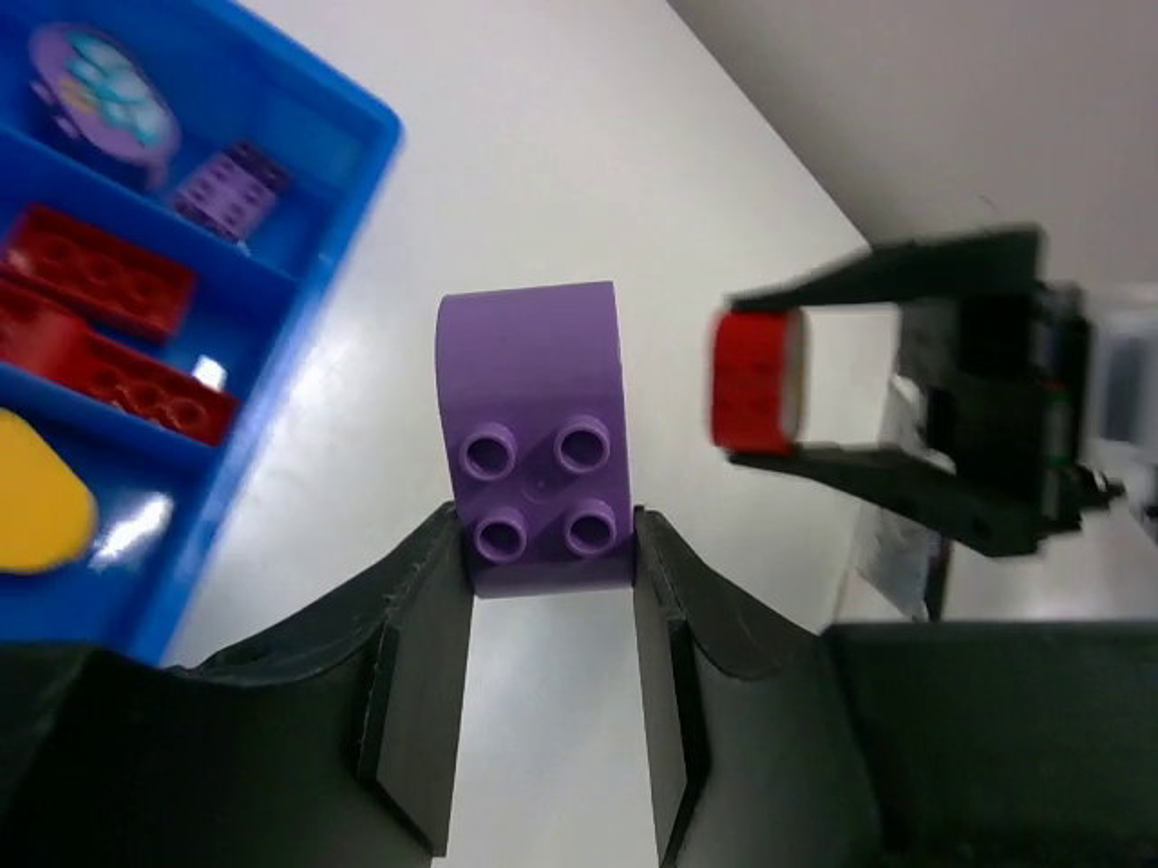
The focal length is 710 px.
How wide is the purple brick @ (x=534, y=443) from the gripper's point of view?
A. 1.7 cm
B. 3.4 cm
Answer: B
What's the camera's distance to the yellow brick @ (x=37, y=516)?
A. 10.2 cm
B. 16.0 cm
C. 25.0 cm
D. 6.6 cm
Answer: C
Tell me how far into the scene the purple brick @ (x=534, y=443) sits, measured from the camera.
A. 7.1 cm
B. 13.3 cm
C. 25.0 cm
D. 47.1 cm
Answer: B
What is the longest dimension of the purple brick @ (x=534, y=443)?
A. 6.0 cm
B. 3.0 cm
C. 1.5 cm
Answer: A
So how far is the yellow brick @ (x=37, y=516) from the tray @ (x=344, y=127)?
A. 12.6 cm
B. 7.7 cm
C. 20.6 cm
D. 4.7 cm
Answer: C
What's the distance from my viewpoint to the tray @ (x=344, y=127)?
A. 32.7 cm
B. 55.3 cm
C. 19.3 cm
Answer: A
